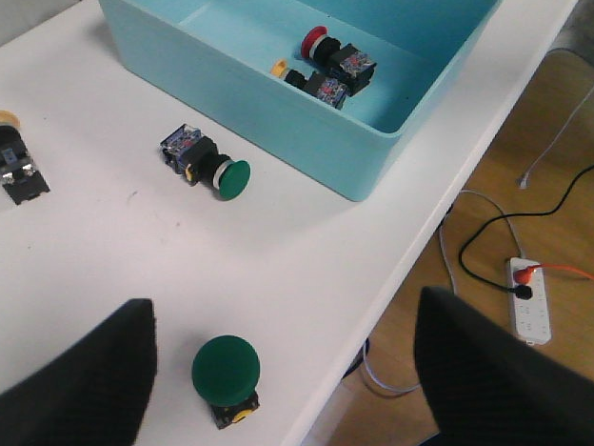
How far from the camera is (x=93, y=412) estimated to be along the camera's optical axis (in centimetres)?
8.0

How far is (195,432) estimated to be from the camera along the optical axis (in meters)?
0.316

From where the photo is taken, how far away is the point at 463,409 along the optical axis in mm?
92

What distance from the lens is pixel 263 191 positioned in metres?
0.423

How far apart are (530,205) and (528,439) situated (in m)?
1.533

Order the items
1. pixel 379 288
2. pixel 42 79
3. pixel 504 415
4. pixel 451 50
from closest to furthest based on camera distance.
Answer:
pixel 504 415 → pixel 379 288 → pixel 42 79 → pixel 451 50

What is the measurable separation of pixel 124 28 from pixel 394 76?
0.921ft

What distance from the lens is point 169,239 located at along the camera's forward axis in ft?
1.281

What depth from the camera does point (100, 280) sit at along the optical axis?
36.7 centimetres

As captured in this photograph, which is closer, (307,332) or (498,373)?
(498,373)

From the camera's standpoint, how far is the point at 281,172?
1.428 ft

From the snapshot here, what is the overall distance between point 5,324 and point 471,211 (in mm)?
1304

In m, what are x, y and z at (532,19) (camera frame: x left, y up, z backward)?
(-0.303, 0.262, -0.598)

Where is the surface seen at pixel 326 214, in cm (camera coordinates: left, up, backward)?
(-2.7, 0.7, -41.5)

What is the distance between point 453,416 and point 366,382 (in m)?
1.088

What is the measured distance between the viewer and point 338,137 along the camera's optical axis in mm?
362

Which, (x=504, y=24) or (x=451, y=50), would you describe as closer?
(x=451, y=50)

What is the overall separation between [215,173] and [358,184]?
0.122 metres

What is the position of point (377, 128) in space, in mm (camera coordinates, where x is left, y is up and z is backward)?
(-81, 96, -469)

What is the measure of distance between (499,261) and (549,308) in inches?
6.67

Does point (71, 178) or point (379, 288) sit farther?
point (71, 178)

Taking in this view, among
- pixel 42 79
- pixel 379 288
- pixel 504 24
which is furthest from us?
pixel 504 24

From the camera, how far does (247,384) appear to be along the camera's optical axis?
0.857ft
